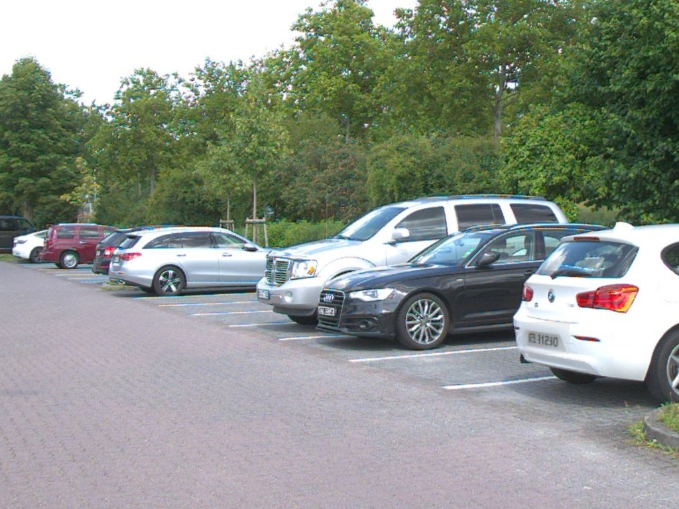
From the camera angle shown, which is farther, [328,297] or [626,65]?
[626,65]

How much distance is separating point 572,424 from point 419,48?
1405 inches

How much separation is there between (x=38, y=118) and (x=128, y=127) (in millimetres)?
22111

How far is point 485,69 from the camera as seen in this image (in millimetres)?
45248

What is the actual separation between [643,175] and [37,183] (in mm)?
45256

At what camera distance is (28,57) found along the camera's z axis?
59648 millimetres

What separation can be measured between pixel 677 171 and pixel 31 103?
4440 centimetres

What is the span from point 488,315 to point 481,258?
2.38ft

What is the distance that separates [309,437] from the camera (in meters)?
7.92

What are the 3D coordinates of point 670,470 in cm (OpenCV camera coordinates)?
(208, 130, 668)

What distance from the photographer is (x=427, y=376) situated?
1092 cm

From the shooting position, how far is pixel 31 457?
7391 millimetres

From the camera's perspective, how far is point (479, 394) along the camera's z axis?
975 cm

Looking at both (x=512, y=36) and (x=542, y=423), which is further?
(x=512, y=36)

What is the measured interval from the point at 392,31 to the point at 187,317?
102 feet

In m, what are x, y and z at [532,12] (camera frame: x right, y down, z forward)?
(7.75, -9.30, 42.50)

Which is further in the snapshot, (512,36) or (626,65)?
(512,36)

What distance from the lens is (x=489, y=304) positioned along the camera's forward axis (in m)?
13.3

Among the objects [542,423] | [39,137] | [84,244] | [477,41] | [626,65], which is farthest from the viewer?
[39,137]

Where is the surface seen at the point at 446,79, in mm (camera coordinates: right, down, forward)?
(4420, -6855, 43774)

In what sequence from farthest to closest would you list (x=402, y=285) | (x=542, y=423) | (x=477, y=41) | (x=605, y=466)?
(x=477, y=41)
(x=402, y=285)
(x=542, y=423)
(x=605, y=466)

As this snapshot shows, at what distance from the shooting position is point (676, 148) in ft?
69.0

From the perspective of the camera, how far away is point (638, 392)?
9.36 metres
